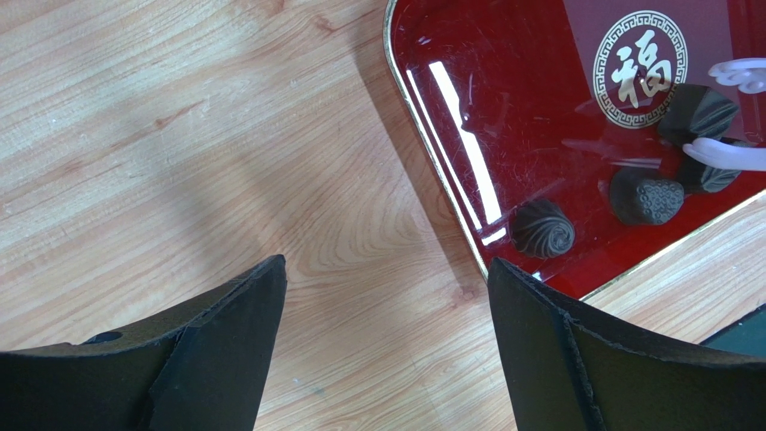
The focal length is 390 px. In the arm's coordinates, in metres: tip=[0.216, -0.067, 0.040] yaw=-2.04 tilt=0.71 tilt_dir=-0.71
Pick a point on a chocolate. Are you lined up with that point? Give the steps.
Chocolate: pixel (543, 229)
Spot straight below the gripper: (371, 245)
Gap right in the picture ≈ 0.079 m
Gap up in the picture ≈ 0.008 m
Picture right, in the arm's axes = (cos(yaw), sin(yaw)) = (cos(-2.04), sin(-2.04)) = (-0.452, -0.892)
Picture up, in the arm's axes = (-sin(yaw), cos(yaw)) = (0.892, -0.452)
Move = gap right * picture right + gap up * picture up = 0.079 * (-0.452, -0.892) + 0.008 * (0.892, -0.452) = (-0.029, -0.074) m
Goal = tip + move = (0.216, -0.067) + (-0.029, -0.074) = (0.187, -0.141) m
Length of the move = sqrt((-0.029)^2 + (-0.074)^2) = 0.079 m
Lined up (within 0.02 m)? 0.079 >= 0.02, so no
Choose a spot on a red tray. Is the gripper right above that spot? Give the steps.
Red tray: pixel (506, 66)
Spot straight below the gripper: (371, 245)
Gap right in the picture ≈ 0.060 m
Gap up in the picture ≈ 0.082 m
Picture right, in the arm's axes = (cos(yaw), sin(yaw)) = (cos(-2.04), sin(-2.04)) = (-0.452, -0.892)
Picture up, in the arm's axes = (-sin(yaw), cos(yaw)) = (0.892, -0.452)
Move = gap right * picture right + gap up * picture up = 0.060 * (-0.452, -0.892) + 0.082 * (0.892, -0.452) = (0.046, -0.091) m
Goal = tip + move = (0.216, -0.067) + (0.046, -0.091) = (0.262, -0.158) m
Length of the move = sqrt(0.046^2 + (-0.091)^2) = 0.102 m
Lined up (within 0.02 m)? 0.102 >= 0.02, so no
